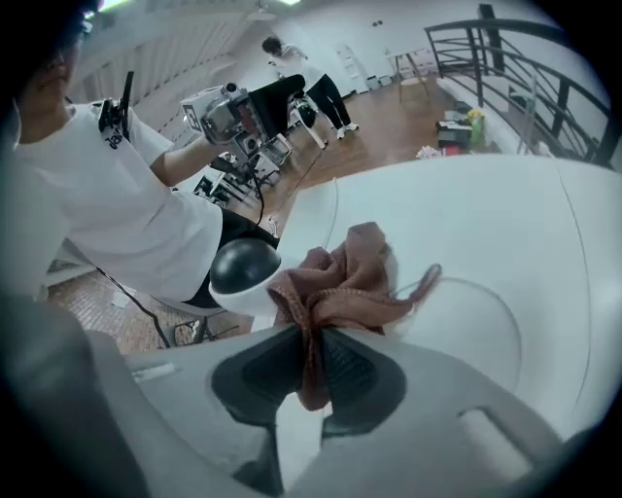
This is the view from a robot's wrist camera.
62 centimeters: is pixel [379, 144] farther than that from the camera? Yep
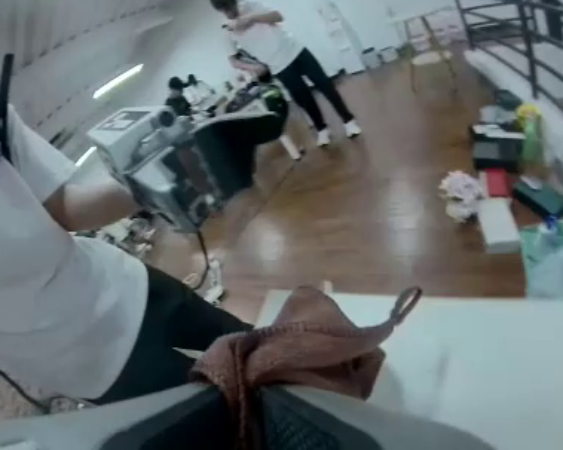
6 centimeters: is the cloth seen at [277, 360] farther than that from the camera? Yep
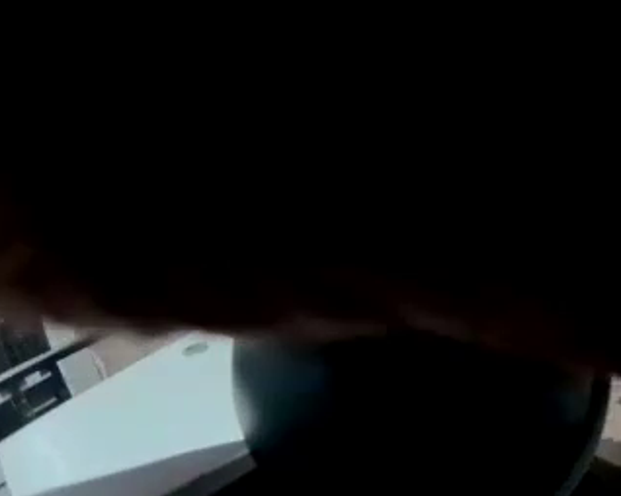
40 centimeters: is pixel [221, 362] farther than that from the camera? Yep
